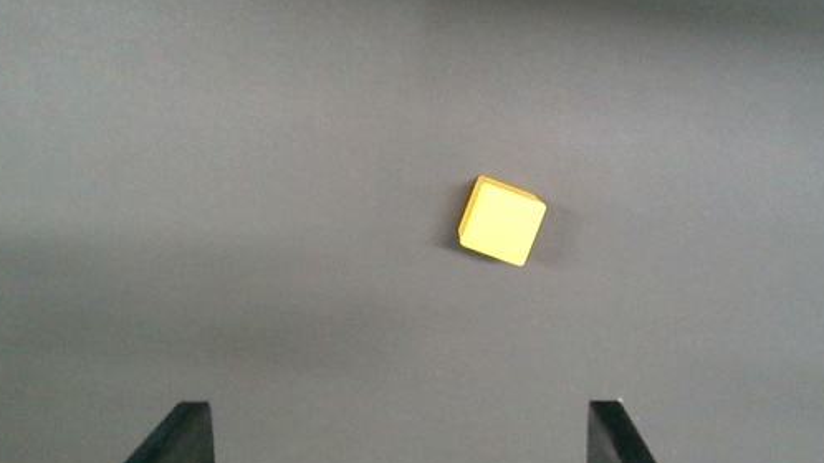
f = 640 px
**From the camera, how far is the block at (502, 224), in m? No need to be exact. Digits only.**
0.47

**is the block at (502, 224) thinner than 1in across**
No.

